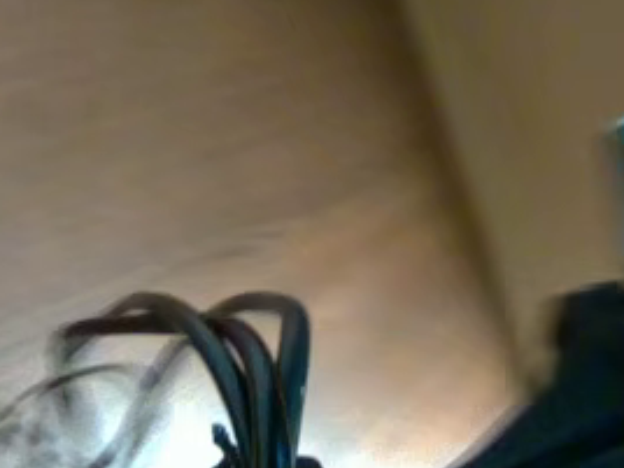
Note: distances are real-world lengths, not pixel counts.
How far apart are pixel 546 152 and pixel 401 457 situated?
0.400 metres

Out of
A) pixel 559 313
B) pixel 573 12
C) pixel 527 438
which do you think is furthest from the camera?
pixel 573 12

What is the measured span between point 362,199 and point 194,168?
229 millimetres

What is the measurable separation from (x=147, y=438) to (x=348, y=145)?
0.383 meters

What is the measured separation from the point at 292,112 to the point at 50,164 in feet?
0.914

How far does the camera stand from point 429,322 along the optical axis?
0.850 m

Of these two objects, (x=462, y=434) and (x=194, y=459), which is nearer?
(x=194, y=459)

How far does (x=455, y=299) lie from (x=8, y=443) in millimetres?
567

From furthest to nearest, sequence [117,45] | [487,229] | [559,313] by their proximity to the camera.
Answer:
[487,229]
[117,45]
[559,313]

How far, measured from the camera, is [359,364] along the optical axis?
74.1cm

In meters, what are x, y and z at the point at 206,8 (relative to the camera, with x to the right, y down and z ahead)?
(-0.095, -0.203, 0.675)

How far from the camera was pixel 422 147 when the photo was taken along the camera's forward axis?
91.1 centimetres

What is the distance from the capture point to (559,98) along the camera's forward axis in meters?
0.882

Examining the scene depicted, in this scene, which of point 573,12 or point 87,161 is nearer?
point 87,161

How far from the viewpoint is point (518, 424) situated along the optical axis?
0.174m

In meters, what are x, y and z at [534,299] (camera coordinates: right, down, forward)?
(0.282, 0.083, 0.973)

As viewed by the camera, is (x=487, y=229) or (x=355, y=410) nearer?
(x=355, y=410)

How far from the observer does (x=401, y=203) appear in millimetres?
851

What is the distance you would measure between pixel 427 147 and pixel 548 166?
0.145 meters

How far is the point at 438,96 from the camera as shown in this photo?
3.163 ft

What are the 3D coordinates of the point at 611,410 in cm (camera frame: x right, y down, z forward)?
(6.7, 4.0, 17.2)

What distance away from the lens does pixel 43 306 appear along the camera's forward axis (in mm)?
497

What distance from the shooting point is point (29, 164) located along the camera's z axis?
0.510 metres
